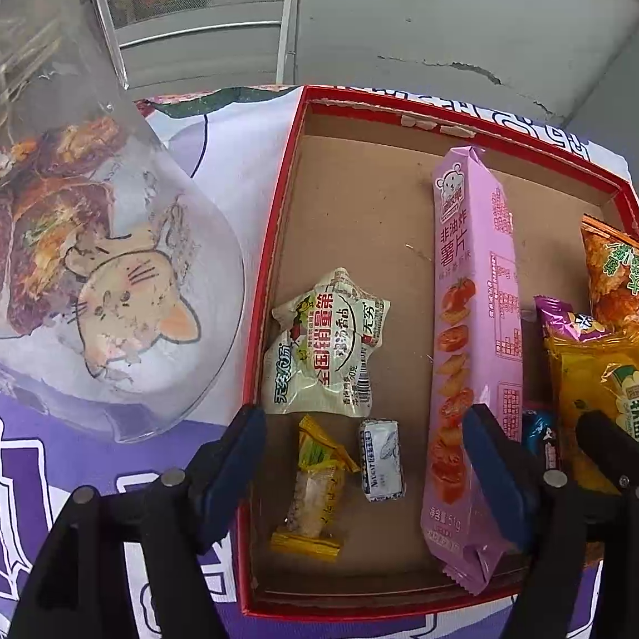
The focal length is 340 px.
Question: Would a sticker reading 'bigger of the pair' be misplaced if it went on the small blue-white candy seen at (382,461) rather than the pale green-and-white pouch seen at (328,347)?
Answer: yes

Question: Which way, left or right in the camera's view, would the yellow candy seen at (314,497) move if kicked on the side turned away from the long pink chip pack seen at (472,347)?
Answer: right

